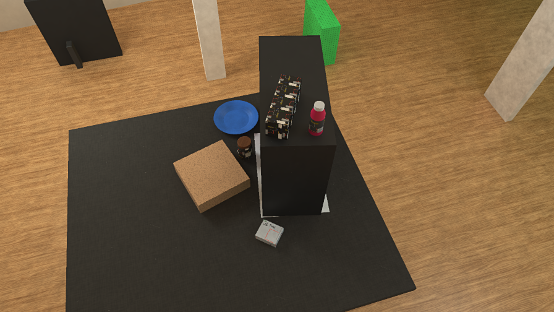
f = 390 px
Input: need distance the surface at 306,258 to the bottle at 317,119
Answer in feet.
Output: 2
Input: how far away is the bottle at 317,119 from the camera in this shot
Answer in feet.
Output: 4
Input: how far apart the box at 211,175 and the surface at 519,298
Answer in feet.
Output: 6
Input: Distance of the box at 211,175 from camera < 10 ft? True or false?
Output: true
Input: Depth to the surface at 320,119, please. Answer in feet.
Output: 4
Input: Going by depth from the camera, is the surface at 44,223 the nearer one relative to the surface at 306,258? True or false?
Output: false
